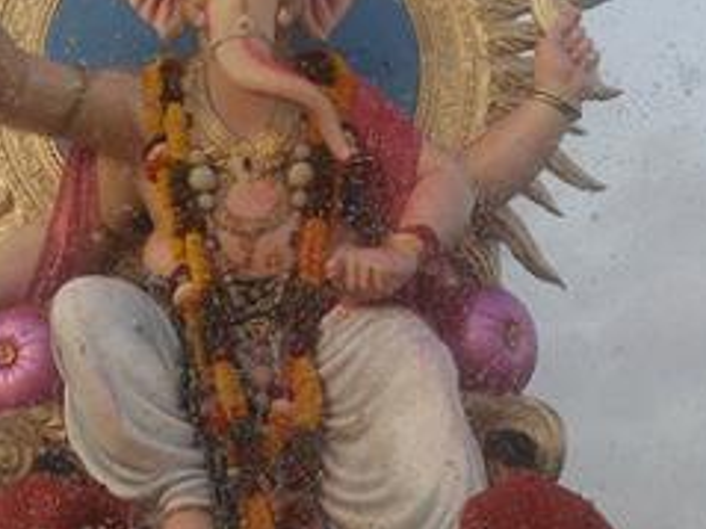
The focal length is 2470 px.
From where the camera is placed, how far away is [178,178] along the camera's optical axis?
885cm

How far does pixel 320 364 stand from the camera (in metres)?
8.41

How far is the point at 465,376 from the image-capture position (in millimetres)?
8903

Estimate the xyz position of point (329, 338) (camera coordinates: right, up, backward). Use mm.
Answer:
(-81, -251, -8411)

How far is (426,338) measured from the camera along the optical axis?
8321 mm

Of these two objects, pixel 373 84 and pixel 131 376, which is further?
pixel 373 84

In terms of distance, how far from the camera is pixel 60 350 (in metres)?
8.26

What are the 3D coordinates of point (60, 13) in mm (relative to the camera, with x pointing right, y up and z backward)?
(-1138, 976, -9654)

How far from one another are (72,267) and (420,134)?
1378mm

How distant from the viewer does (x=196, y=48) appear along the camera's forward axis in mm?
9709

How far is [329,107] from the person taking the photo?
28.8 feet

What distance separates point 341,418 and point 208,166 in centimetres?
111

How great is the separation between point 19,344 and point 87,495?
5.61 ft

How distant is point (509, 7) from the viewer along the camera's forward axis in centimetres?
983

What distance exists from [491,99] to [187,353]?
1.88 meters

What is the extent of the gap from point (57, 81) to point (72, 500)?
2386 mm

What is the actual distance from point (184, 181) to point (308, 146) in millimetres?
461

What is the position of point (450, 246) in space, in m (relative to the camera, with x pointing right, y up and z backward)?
(0.34, 0.06, -8.73)

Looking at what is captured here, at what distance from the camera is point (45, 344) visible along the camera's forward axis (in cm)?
858
